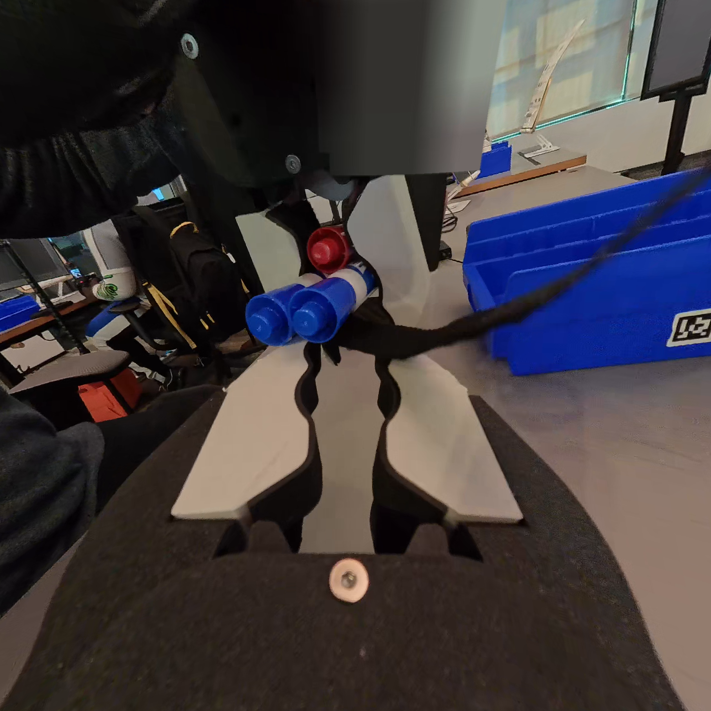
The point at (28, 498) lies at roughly 25.8 centimeters from the camera.
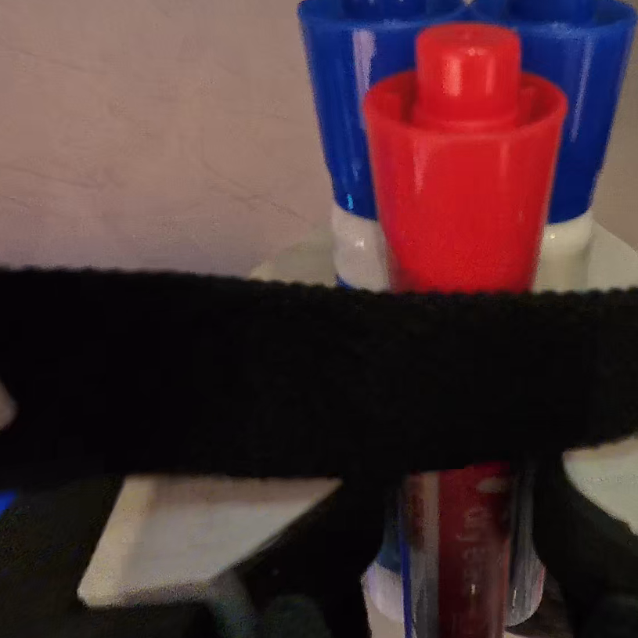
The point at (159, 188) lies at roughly 24.0 centimeters from the camera.
